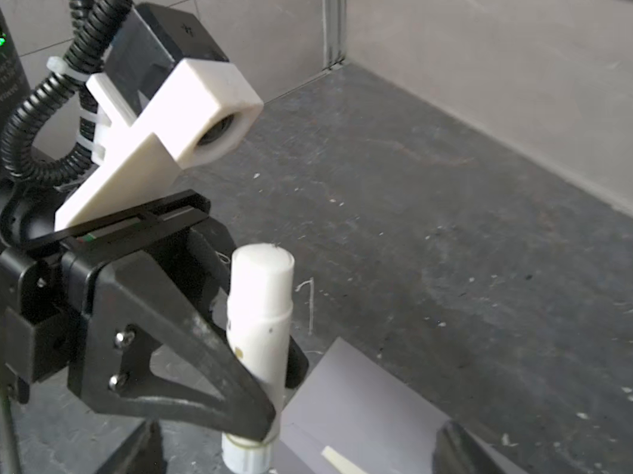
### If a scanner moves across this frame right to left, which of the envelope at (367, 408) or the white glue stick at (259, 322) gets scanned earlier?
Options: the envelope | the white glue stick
the envelope

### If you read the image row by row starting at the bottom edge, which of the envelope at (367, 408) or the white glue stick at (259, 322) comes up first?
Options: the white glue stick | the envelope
the envelope

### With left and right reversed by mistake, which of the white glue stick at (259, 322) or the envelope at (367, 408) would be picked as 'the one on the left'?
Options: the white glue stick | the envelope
the envelope

